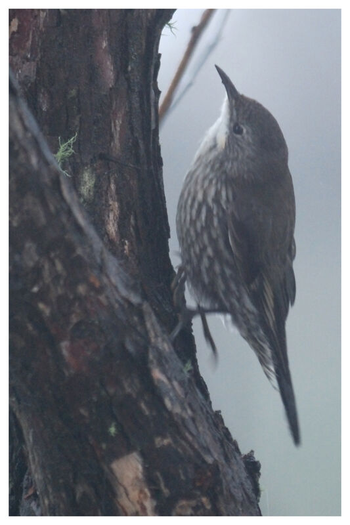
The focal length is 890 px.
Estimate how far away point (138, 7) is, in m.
0.296
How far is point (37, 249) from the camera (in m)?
0.241
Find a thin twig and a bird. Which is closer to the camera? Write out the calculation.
Thin twig: at (185, 60), depth ≈ 31.8 cm
Bird: at (244, 233), depth ≈ 35.3 cm
Compare the depths: 31.8 < 35.3
Answer: thin twig
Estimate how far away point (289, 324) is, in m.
0.346
